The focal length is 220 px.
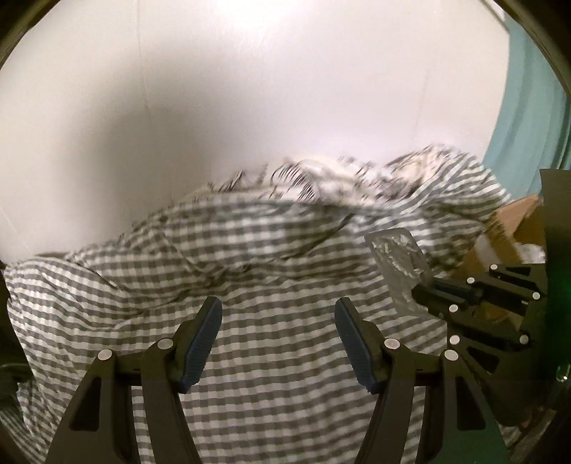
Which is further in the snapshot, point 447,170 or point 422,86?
point 447,170

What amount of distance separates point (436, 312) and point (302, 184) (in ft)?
0.582

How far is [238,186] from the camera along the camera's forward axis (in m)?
0.218

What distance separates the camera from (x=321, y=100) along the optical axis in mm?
191

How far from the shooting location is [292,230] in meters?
0.231

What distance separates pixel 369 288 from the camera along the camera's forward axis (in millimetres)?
245

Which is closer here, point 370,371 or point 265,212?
point 370,371

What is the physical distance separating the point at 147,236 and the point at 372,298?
10.30 inches

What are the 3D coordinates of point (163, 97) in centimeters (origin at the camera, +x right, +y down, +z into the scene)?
(-10.3, -12.5, 14.0)

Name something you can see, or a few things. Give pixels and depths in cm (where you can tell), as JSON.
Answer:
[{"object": "pack", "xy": [398, 259], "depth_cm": 17.3}, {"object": "duvet", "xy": [250, 268], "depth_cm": 23.7}, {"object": "teal curtain", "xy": [532, 107]}, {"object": "white wall", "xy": [250, 89], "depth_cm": 16.4}]

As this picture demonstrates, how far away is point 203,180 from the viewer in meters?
0.215

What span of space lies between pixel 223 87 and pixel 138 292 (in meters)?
0.220

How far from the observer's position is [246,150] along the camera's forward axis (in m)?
0.208

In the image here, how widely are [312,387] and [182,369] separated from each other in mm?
153

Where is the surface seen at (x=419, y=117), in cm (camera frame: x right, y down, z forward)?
(19.7, -17.8, 23.2)

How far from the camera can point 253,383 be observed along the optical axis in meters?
0.172

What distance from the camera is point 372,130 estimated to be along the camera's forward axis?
23.2cm

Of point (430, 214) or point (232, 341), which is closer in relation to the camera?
point (232, 341)
